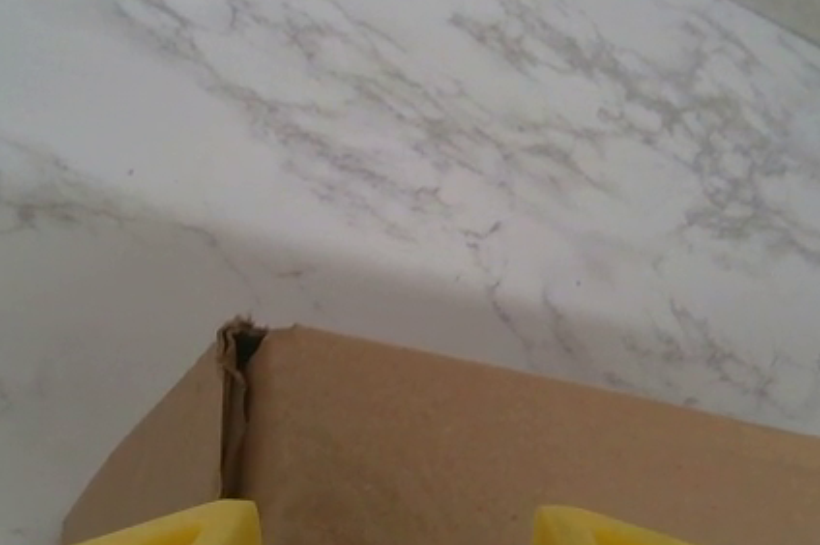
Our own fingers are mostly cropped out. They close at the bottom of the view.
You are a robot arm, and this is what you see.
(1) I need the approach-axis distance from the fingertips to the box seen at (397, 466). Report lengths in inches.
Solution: 1.0 in
